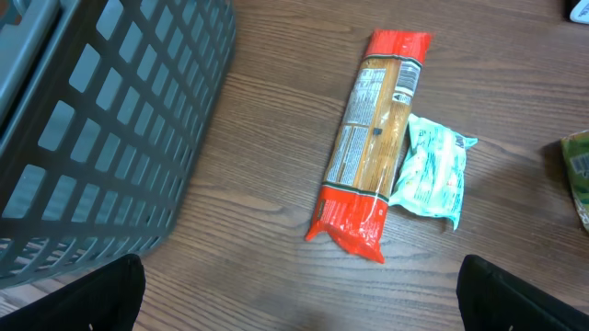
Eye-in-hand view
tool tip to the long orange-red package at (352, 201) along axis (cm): 20.8
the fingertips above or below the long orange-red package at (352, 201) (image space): below
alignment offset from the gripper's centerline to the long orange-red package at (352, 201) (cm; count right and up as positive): +6.3, -10.8
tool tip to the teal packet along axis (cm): 21.7
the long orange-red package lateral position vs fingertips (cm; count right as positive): +6.3
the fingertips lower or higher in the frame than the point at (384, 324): higher
